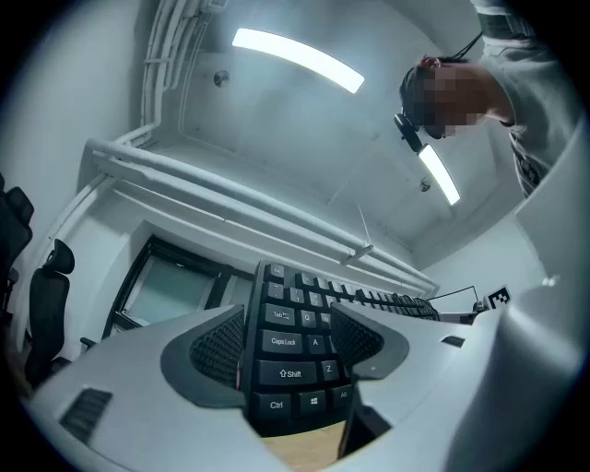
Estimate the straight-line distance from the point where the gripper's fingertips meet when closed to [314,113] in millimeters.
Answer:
837

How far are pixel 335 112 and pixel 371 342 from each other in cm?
85.7

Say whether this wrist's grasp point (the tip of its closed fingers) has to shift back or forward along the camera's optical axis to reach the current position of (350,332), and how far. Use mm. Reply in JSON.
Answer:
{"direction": "back", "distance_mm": 42}

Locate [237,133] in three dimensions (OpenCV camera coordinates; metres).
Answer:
(-0.328, -0.600, 0.672)

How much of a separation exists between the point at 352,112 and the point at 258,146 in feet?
1.785

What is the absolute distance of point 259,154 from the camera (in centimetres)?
75.0

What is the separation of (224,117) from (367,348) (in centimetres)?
102.2

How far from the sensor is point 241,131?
67.8 cm

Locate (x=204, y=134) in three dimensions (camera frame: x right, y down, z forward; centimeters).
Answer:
(-55.8, -63.5, 66.4)

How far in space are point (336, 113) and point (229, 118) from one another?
595mm

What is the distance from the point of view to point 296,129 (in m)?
0.641

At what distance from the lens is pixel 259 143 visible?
70.8 cm

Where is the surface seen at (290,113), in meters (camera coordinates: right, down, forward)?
(-0.014, -0.637, 0.588)

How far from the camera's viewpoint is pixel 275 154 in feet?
2.451

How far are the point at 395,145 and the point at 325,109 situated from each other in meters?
0.430

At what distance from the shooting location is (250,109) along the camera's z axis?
58.3 centimetres

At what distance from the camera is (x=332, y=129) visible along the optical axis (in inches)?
24.69

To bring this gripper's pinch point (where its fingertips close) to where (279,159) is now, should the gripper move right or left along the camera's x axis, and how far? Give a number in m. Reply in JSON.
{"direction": "left", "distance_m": 0.090}

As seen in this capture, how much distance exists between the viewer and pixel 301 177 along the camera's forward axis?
2.721ft

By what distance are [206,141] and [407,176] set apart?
4.339 ft

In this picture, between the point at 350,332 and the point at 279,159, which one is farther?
the point at 279,159

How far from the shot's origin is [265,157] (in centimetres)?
75.9
